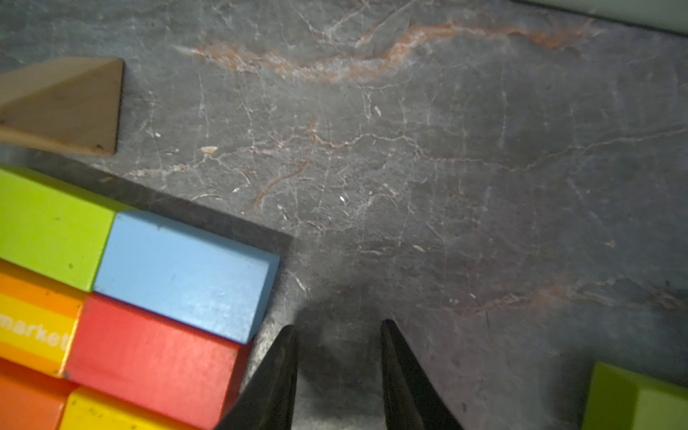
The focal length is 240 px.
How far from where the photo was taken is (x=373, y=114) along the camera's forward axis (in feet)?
0.333

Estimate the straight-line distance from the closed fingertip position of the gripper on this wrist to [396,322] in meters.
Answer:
0.024

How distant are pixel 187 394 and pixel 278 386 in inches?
1.68

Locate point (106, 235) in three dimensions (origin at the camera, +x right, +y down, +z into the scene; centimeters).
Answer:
(-8.5, 0.9, 8.8)

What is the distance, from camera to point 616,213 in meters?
0.097

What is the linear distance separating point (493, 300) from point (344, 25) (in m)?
0.123

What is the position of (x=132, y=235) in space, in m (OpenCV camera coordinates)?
(-0.075, 0.009, 0.087)

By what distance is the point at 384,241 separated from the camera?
0.325 feet

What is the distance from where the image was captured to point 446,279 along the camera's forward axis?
98 mm

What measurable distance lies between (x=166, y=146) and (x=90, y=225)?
38mm

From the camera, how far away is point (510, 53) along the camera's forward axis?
3.97 inches

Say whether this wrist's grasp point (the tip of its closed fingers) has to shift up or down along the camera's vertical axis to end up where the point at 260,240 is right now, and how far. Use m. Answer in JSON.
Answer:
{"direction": "up", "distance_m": 0.038}

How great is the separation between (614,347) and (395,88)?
13.0 centimetres

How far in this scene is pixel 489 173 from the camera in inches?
3.90

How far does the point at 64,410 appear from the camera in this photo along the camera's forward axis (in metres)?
0.087

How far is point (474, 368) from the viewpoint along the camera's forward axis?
96 millimetres

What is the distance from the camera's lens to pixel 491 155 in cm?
9.9

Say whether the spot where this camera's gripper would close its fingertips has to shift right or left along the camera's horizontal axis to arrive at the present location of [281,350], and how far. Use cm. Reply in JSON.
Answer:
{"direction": "left", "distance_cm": 1.9}

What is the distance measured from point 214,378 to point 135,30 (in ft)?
0.457

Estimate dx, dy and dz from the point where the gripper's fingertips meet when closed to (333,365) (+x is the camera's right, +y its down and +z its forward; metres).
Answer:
(-0.002, 0.009, 0.003)

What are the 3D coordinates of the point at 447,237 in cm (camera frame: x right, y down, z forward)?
(4.5, 1.1, 9.9)

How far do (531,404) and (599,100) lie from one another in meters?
0.118
